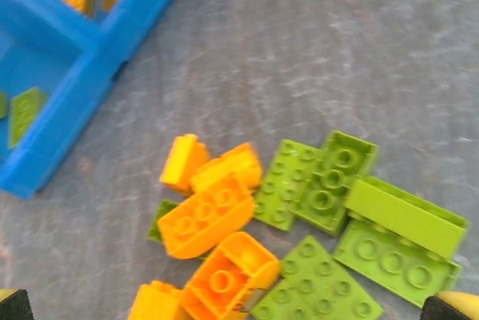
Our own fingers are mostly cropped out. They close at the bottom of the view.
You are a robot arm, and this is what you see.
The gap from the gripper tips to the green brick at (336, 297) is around 6.9in.
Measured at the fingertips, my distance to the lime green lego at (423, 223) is 6.7in.
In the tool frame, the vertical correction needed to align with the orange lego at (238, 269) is 3.8in down.
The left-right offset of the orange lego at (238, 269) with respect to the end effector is 0.3in to the right.
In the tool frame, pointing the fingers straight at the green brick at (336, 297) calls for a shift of 2.7in to the right and 4.4in down.
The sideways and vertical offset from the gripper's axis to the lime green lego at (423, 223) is 4.3in to the right and 2.2in down.
